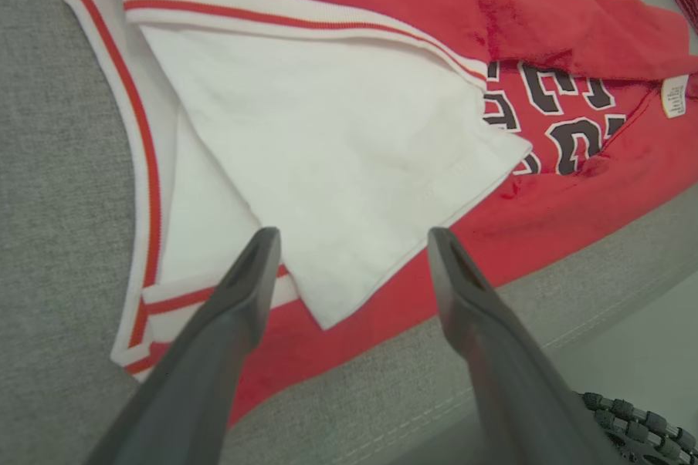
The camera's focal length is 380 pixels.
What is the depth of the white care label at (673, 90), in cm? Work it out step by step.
Physical size ≈ 3.2 cm
Edge pixels: (672, 118), (675, 76)
Size in the image = √((675 - 672)² + (118 - 76)²) = 42 px
Depth = focal length × physical size / size in the image = 380 × 3.2 / 42 = 29.0 cm
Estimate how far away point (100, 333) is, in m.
0.119
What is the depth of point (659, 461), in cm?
38.8
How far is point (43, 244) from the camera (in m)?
0.117
